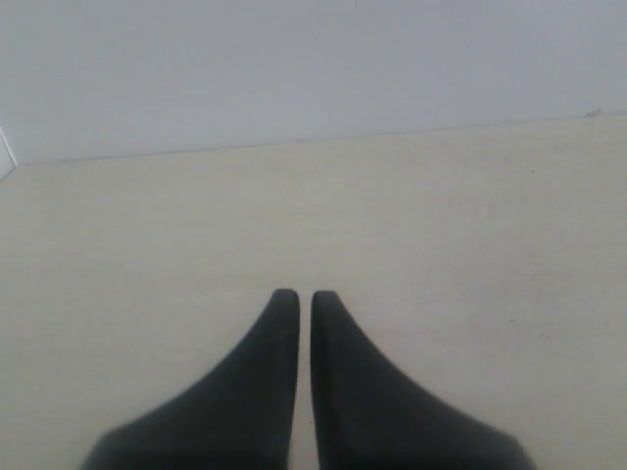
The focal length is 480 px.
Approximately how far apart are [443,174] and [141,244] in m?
0.34

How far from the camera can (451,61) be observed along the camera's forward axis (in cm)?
60.4

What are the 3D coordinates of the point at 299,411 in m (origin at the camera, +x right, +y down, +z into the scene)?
(-0.008, 0.130, 0.316)

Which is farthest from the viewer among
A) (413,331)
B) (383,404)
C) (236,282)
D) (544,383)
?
(236,282)

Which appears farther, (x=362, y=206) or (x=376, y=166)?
(x=376, y=166)

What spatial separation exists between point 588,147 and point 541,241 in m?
0.22

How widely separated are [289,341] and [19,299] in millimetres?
435

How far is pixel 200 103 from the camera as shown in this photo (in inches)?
24.97

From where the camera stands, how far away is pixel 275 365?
0.08 m

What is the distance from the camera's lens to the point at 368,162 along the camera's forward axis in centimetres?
60.6

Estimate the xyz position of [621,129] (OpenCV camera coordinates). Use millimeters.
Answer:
(389, -105, 612)

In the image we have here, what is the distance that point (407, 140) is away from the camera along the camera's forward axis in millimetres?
649

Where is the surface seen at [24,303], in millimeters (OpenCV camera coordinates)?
(-255, 80, 432)

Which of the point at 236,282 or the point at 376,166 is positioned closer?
the point at 236,282

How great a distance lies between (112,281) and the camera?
0.45 metres

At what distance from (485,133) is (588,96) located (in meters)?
0.14

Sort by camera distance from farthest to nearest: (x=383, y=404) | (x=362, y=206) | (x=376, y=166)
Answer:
(x=376, y=166), (x=362, y=206), (x=383, y=404)

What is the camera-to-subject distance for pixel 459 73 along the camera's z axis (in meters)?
0.61

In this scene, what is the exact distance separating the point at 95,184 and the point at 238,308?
13.19 inches

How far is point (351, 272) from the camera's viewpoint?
1.386 feet

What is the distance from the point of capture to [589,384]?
0.31 metres

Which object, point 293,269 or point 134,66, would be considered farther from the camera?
point 134,66

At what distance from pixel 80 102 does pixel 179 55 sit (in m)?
0.15
